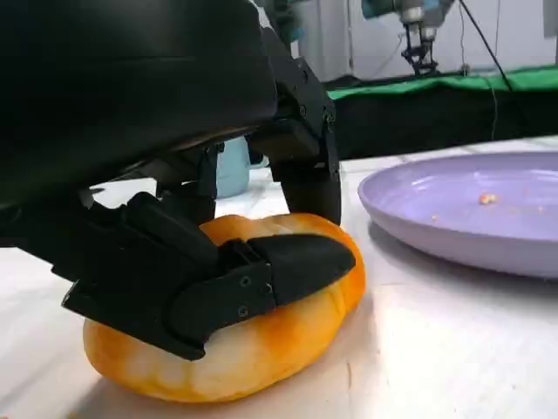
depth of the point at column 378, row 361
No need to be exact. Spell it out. twelve centimetres
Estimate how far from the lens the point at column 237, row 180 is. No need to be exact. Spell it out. thirty-seven centimetres
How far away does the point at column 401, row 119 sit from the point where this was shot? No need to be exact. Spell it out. seventy-five centimetres
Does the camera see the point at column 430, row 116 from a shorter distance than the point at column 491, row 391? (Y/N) N
